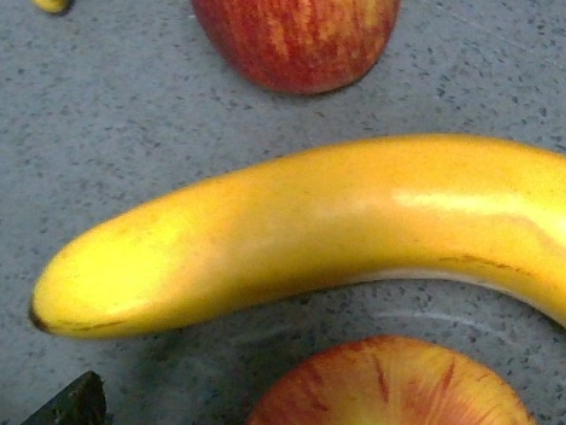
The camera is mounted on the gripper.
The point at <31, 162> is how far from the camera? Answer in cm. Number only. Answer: 20.4
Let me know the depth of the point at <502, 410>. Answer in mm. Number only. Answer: 100
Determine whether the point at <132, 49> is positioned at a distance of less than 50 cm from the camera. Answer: Yep
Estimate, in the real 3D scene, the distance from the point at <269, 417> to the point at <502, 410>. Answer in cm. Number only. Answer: 4.3
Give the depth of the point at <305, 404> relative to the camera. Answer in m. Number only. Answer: 0.106
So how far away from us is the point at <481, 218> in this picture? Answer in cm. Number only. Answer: 14.0
